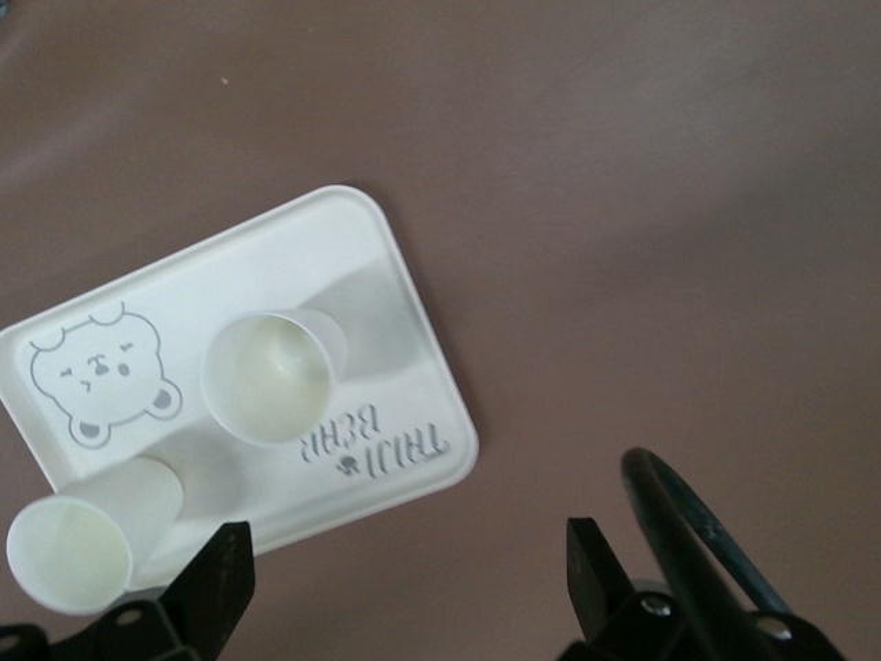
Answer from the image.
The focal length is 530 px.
The distance from the fingertips to the tray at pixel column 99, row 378 is 33.0 cm.
The forward offset of the thin-walled white cup at pixel column 77, row 543 from the gripper's fingertips along the approach axis is 16.8 cm.
Lining my fingers up with the thin-walled white cup at pixel column 77, row 543 takes a sideways move of 22.3 cm to the left.
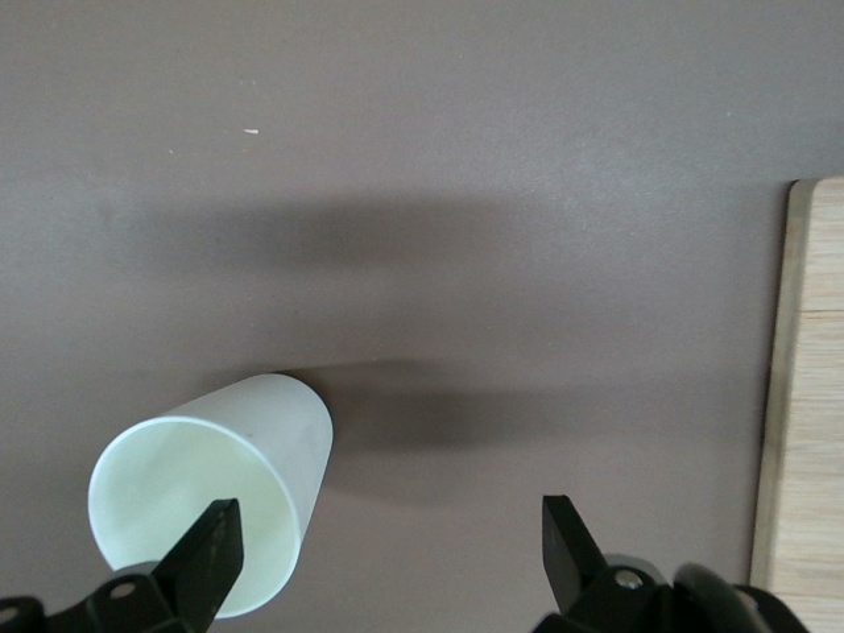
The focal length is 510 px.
The distance from the fingertips to the thin-walled white cup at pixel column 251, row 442 is 5.0 cm.
The forward offset of the wooden board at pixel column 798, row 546 from the gripper's fingertips along the approach axis is 5.3 cm.
Lining my fingers up with the wooden board takes a sideways move of 17.7 cm to the right.
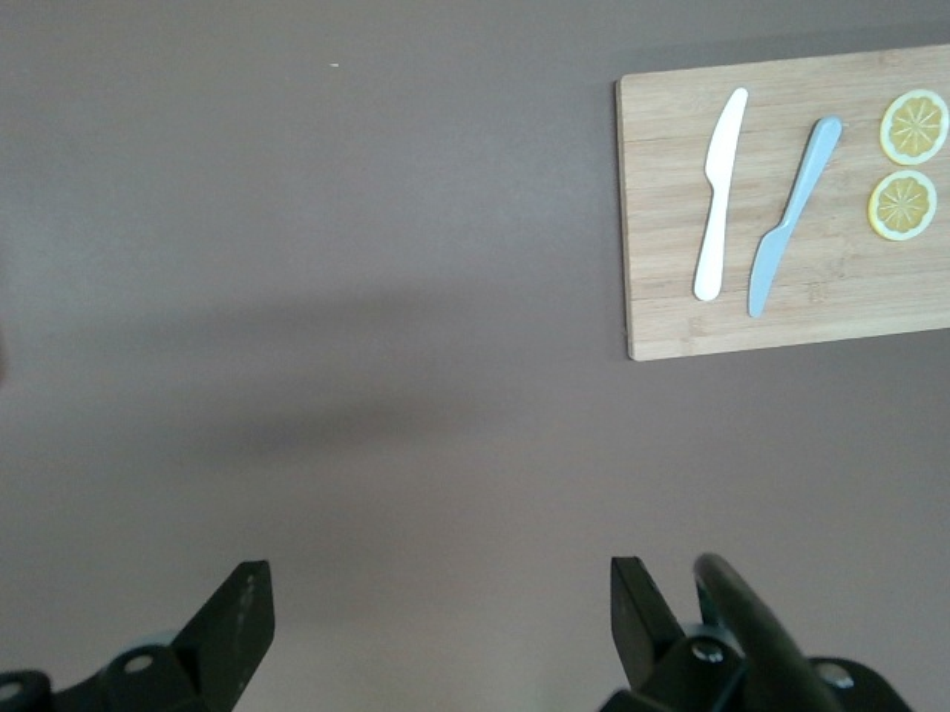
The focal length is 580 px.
The distance from the fingertips to the white knife at pixel column 720, row 159 is 43.6 cm.
